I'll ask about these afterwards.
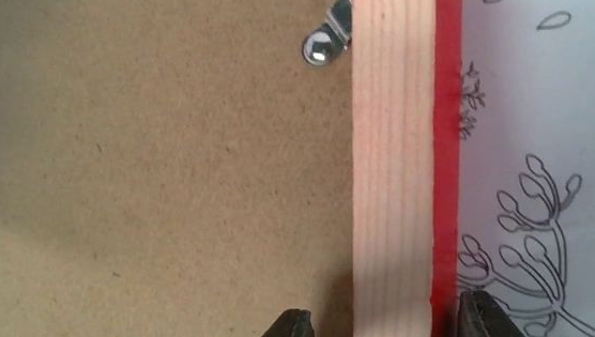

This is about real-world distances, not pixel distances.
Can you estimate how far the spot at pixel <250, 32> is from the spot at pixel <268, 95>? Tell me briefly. Roughly 0.6in in a straight line.
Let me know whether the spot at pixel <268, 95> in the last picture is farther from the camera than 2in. yes
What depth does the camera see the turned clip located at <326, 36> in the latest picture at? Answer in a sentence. The depth is 3.8in.
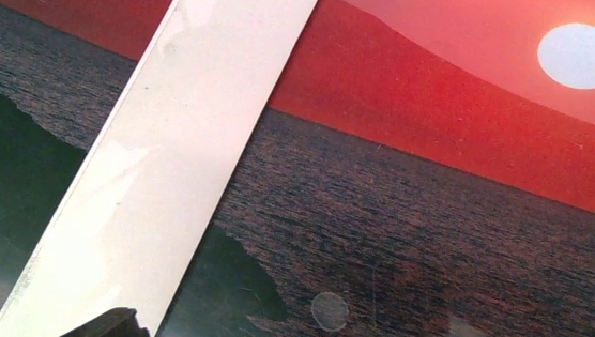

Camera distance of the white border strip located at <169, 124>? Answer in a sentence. It's 6.6in away.
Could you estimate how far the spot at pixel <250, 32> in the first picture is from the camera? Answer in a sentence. I'd estimate 4.2in.
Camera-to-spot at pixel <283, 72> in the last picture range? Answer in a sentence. It's 6.5in away.
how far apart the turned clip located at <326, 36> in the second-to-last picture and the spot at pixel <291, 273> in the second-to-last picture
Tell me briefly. approx 2.1in
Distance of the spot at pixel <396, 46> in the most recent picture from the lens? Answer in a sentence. The camera is 6.2in from the spot at pixel <396, 46> in the most recent picture.
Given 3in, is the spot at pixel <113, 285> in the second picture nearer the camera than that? no
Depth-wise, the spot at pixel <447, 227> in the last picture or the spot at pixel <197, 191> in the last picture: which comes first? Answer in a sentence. The spot at pixel <447, 227> in the last picture is closest.
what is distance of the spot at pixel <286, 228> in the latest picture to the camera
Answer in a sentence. It's 5.9in away.
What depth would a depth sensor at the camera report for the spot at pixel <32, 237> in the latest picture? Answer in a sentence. The spot at pixel <32, 237> in the latest picture sits about 6.6in away.
